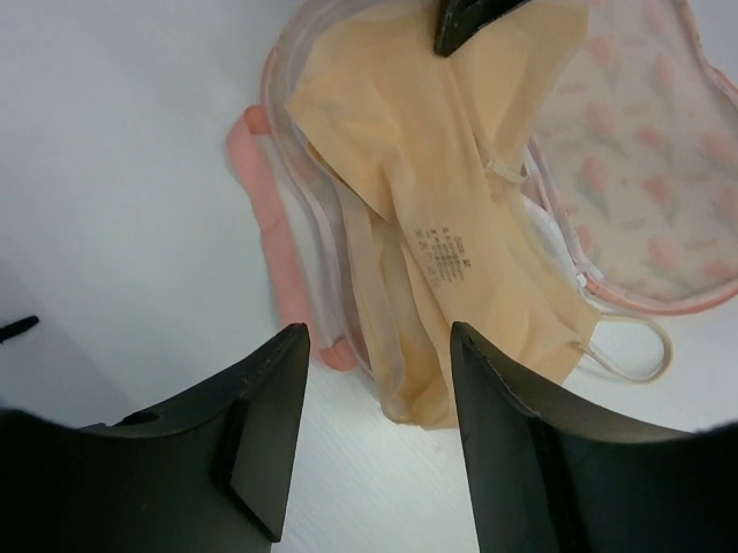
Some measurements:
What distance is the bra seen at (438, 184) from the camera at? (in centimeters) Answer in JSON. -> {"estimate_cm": 29.3}
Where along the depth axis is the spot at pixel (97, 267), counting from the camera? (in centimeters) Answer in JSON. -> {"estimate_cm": 30.1}
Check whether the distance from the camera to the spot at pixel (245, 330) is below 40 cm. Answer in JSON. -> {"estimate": true}
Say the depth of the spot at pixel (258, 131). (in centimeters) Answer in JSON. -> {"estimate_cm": 31.8}
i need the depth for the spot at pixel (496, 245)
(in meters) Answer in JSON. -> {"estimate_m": 0.297}
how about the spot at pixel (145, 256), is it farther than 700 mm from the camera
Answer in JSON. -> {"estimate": false}
